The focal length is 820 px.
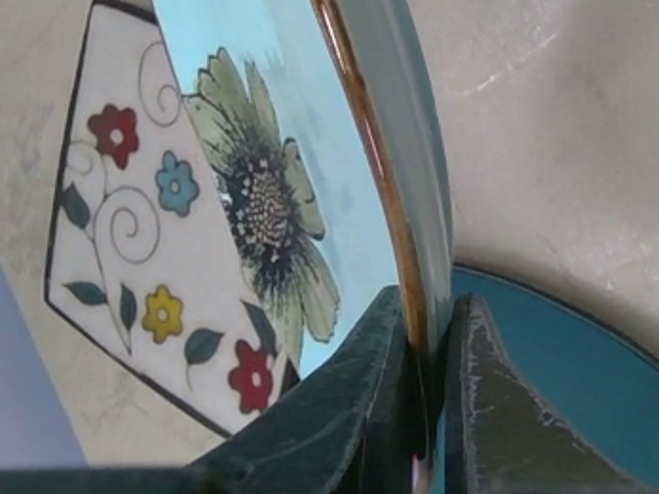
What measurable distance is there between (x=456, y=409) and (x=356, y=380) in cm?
1.4

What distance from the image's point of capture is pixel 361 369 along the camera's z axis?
105mm

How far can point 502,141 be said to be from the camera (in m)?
0.377

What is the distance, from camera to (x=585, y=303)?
0.363 meters

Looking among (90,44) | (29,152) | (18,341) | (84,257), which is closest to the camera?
(90,44)

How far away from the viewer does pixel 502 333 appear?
0.369 metres

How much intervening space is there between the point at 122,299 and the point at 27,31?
20.3 centimetres

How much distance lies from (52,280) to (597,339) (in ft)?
1.247

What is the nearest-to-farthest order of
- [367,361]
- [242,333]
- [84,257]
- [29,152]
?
[367,361] < [242,333] < [84,257] < [29,152]

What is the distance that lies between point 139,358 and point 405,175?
1.452ft

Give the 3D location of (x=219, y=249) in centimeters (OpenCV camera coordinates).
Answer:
(-6.0, 0.1, 48.9)

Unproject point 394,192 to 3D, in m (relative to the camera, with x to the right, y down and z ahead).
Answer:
(0.009, -0.008, 0.117)

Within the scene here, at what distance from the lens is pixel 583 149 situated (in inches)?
13.84

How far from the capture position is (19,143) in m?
0.618

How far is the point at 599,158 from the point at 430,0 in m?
0.116

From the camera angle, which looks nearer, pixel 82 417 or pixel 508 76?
pixel 508 76

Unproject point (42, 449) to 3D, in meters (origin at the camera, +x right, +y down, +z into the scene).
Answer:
(-0.193, 0.137, 0.624)

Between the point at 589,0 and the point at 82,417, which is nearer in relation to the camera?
the point at 589,0

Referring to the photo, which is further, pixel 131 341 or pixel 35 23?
pixel 35 23

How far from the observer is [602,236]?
0.353m

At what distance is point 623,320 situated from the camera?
353mm

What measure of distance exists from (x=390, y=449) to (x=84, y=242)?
1.662ft

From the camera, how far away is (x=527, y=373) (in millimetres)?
365
